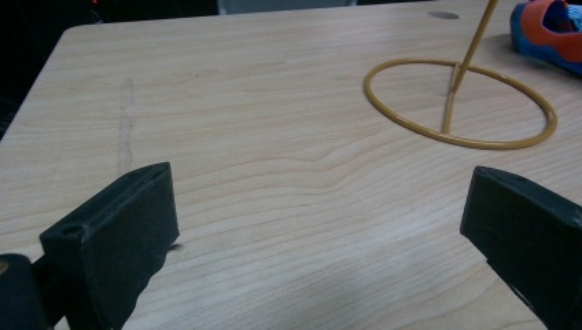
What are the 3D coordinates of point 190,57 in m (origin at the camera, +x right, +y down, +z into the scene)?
(-0.109, -0.118, 0.325)

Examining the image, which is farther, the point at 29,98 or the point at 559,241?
the point at 29,98

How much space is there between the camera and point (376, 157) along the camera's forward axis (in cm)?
20.2

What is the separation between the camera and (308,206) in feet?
0.548

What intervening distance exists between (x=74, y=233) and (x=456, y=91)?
29.4 centimetres

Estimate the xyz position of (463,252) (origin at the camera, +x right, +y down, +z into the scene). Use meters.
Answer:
(0.087, 0.044, 0.147)

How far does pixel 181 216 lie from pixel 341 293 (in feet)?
0.297

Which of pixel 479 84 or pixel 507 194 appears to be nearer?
pixel 507 194

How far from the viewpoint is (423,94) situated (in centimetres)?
27.4

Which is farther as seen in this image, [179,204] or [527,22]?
[527,22]

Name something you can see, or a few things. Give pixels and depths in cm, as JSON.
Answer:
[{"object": "cap", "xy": [548, 32], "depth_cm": 30.3}]

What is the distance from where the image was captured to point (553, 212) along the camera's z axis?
65 mm

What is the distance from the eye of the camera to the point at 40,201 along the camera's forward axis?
0.541ft

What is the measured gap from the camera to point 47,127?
22.0cm

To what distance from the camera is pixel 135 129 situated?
22.0 centimetres

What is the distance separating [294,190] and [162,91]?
168 millimetres

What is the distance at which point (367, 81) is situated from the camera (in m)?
0.281

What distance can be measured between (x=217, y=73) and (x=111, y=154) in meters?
0.139
